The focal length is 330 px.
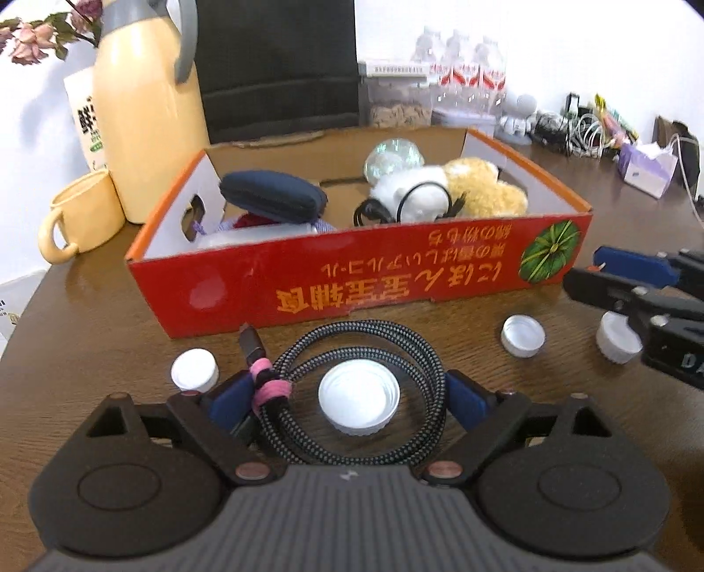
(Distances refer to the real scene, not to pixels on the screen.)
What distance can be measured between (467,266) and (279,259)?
121 mm

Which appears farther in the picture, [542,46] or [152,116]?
[542,46]

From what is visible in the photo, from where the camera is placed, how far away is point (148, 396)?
0.177 metres

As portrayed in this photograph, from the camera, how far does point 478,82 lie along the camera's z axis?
500 mm

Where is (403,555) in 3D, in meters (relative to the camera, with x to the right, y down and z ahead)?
(0.008, 0.040, 0.038)

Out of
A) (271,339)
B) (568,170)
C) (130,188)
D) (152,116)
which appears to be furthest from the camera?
(568,170)

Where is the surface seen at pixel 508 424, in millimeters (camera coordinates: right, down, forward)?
(42, 35, 76)

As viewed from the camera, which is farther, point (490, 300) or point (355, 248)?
point (490, 300)

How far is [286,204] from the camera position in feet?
0.683

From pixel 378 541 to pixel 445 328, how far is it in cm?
18.3

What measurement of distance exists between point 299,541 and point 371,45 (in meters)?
0.658

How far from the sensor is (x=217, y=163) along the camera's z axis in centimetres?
34.1

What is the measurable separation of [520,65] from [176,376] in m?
0.809

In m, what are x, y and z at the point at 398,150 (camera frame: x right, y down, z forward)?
(0.050, -0.149, 0.316)

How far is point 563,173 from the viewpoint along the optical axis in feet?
1.504

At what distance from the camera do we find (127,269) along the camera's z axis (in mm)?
281

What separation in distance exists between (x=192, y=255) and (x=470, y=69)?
0.598m

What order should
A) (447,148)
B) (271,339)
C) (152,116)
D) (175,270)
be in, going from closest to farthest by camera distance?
1. (175,270)
2. (271,339)
3. (152,116)
4. (447,148)

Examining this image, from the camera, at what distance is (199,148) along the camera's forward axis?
0.343 meters

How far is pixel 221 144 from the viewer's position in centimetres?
33.1

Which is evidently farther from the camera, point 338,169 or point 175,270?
point 338,169

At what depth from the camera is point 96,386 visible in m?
0.179
